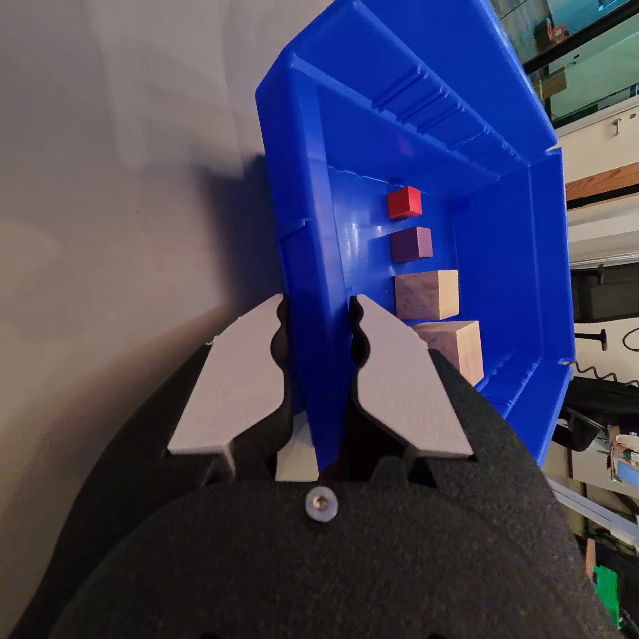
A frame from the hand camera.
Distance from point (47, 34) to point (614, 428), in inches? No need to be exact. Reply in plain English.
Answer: Just about 181 inches.
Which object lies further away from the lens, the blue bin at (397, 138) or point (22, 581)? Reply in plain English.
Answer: The blue bin at (397, 138) is deeper.
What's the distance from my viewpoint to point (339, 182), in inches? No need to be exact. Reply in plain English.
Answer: It's 7 inches away.
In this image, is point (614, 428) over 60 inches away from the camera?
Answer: Yes
